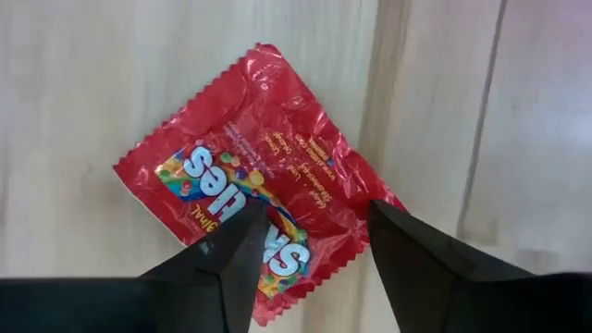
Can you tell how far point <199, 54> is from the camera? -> 3.8 inches.
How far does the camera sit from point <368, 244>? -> 4.0 inches.
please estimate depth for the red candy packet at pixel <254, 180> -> 3.8 inches.
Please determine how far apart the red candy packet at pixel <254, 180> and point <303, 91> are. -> 1.3 inches.
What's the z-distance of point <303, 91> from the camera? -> 3.8 inches.
